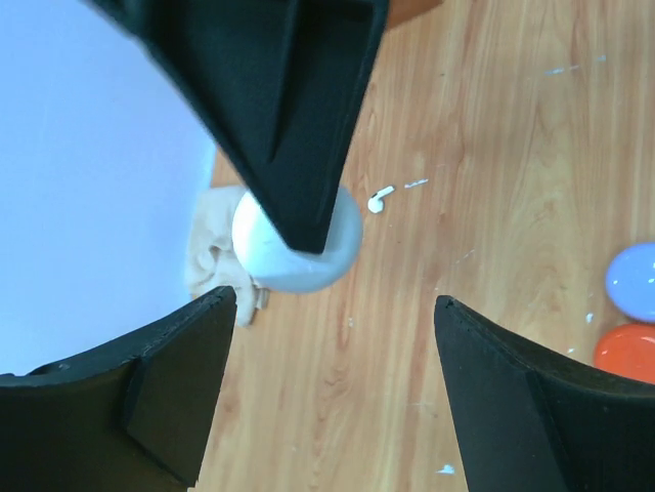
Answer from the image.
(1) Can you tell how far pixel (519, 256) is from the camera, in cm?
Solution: about 31.1 centimetres
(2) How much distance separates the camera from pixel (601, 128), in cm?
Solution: about 28.4 centimetres
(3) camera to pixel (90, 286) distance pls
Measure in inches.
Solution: about 23.1 inches
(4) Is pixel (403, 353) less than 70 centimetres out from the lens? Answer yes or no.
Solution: yes
